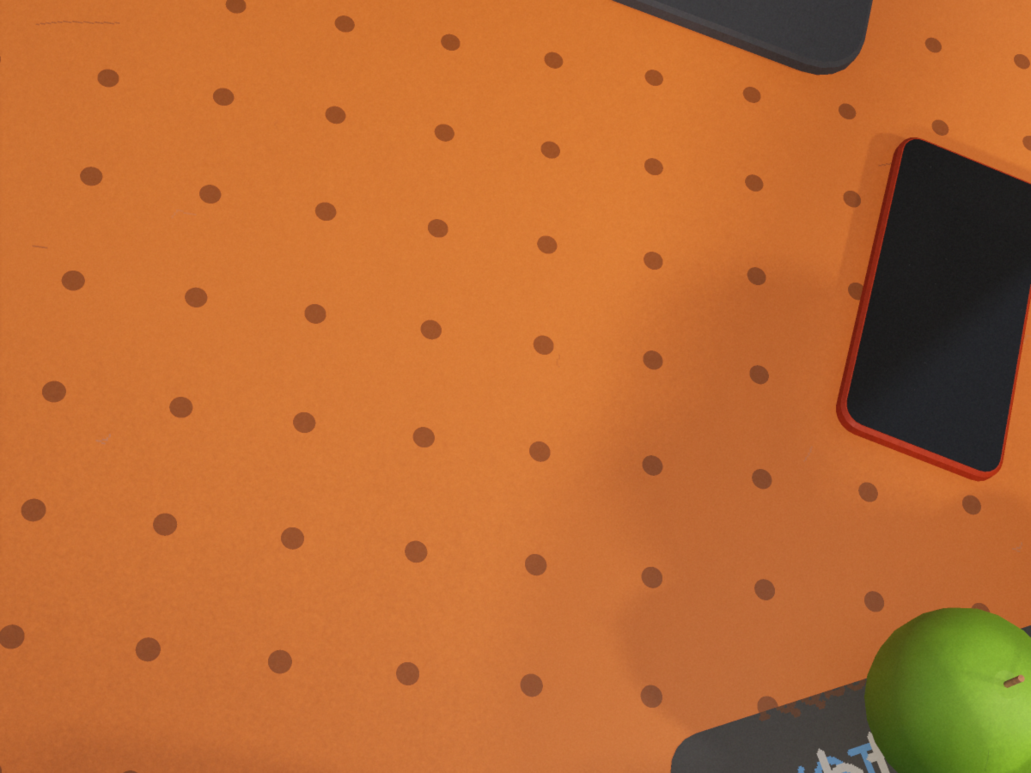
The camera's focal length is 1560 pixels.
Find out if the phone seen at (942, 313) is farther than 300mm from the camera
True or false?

true

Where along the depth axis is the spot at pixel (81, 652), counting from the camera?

The estimated depth of the spot at pixel (81, 652) from the camera is 558mm.

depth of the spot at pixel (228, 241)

Looking through the camera, the spot at pixel (228, 241) is about 634mm away.

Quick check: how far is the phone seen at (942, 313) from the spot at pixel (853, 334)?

Taking depth into account, the phone seen at (942, 313) and the spot at pixel (853, 334) are 43mm apart.

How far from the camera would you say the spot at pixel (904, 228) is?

The z-distance from the camera to the spot at pixel (904, 228) is 705mm.

